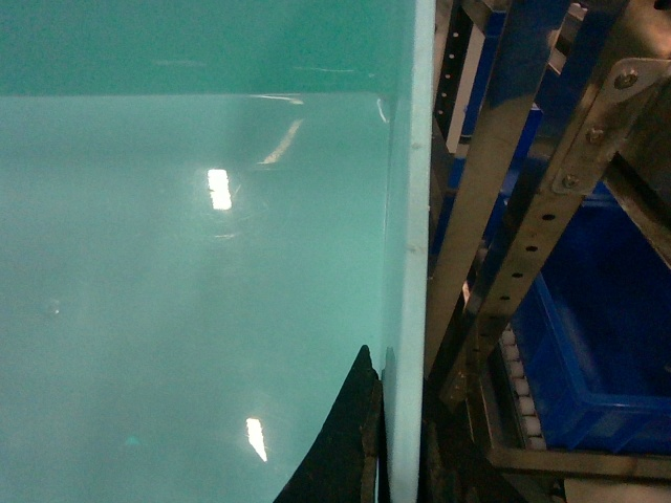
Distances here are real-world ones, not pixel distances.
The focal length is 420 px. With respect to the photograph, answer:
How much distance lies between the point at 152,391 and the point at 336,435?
0.128 m

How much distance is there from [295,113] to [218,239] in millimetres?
64

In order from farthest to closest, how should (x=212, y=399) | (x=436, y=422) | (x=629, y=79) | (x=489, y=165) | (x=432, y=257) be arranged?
(x=432, y=257) → (x=489, y=165) → (x=629, y=79) → (x=212, y=399) → (x=436, y=422)

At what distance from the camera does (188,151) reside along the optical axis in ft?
0.613

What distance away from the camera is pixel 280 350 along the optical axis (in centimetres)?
16.9

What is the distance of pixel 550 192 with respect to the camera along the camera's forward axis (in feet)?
1.248

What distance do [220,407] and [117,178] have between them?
0.111 m

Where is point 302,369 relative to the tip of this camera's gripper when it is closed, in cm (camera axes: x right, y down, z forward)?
(-2.6, 2.0, 6.5)

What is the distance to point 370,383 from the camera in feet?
0.272

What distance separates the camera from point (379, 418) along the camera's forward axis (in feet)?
0.254

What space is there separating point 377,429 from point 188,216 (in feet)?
0.459

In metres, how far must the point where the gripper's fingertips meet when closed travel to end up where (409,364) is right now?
0.026

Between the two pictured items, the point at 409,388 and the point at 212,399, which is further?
the point at 212,399

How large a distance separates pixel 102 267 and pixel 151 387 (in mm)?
57

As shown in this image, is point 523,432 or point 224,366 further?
point 523,432

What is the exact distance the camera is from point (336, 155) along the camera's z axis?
0.179 m

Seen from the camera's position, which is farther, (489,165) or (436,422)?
(489,165)

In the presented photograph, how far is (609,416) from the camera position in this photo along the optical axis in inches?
24.03

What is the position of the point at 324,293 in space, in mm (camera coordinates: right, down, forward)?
(-8, 14, 171)

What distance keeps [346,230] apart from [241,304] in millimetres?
53

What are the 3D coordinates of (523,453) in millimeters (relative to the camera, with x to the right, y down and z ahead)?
(300, 325, 706)

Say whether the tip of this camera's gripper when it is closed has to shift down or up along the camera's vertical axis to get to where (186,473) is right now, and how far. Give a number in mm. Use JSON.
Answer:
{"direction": "down", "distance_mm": 61}

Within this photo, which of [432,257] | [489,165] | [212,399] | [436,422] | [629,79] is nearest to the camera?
[436,422]

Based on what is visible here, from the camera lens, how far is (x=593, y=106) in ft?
1.036

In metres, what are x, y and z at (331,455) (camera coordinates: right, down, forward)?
(-0.002, 0.031, 0.068)

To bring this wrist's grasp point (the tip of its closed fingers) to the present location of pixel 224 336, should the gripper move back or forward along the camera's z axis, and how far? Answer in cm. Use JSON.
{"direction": "forward", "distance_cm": 7.1}

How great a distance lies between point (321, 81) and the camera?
0.176 m
